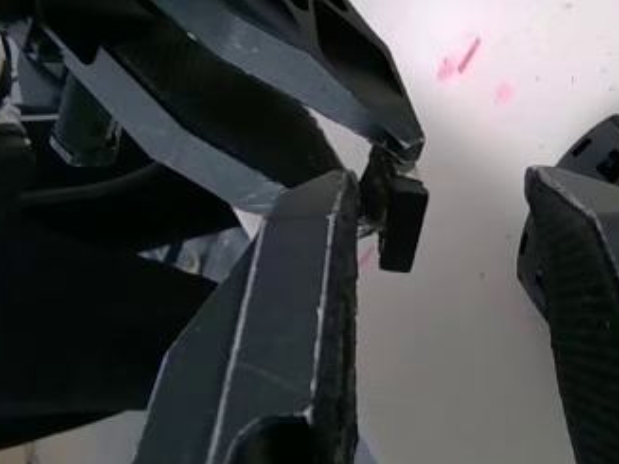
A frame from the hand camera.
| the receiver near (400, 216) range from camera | 105 mm |
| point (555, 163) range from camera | 225 mm |
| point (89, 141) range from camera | 143 mm |
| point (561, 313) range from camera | 84 mm |
